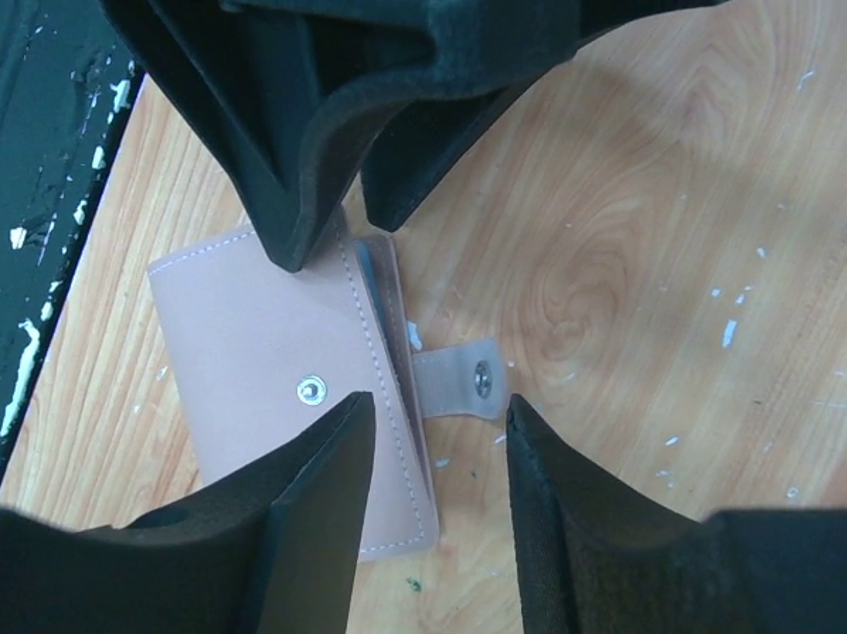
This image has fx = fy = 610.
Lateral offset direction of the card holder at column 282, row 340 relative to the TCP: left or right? Left
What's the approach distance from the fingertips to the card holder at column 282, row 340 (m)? Approximately 0.03 meters
